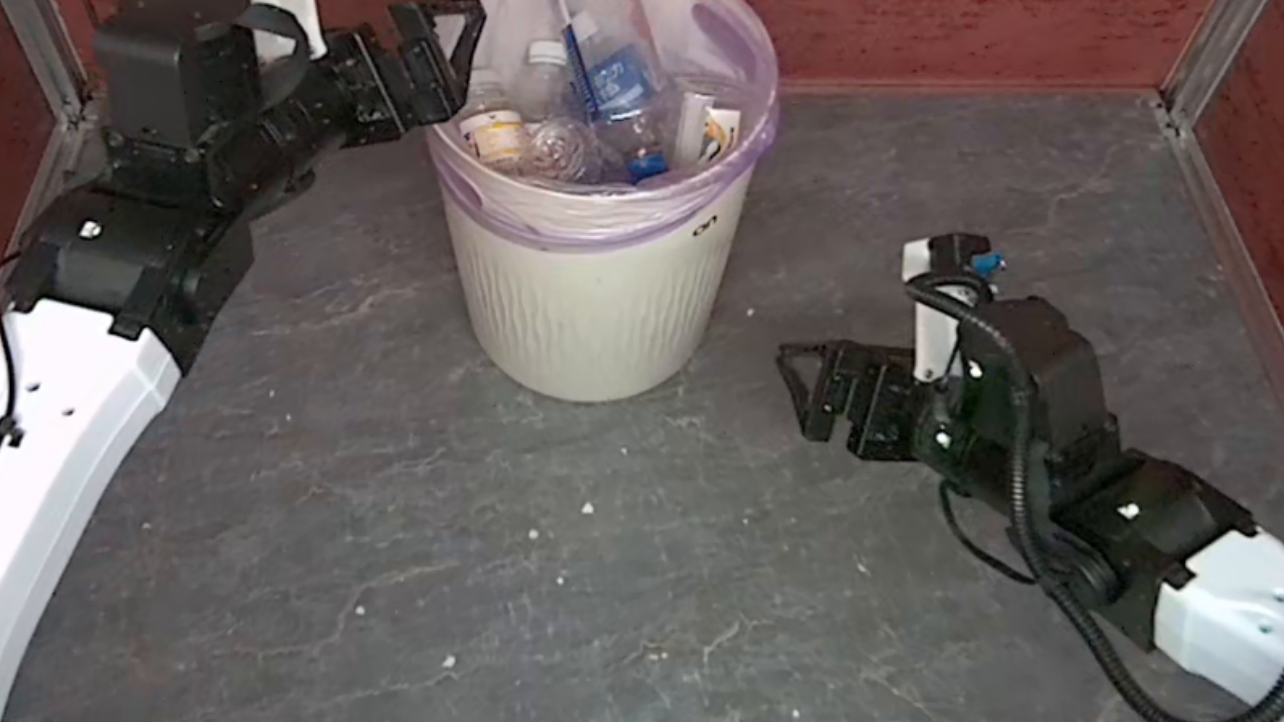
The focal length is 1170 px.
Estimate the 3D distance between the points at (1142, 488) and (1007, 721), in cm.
33.9
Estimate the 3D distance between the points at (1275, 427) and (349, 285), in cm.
82.3
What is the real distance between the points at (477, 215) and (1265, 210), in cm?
81.2
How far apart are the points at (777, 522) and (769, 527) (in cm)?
0.8
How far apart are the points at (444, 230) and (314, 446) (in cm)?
22.5
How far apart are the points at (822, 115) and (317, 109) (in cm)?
73.2
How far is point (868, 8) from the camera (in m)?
1.184
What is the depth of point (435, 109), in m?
0.628
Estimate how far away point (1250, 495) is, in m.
0.956
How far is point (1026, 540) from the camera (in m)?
0.596
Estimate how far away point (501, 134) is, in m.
0.891
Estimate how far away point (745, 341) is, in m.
1.060
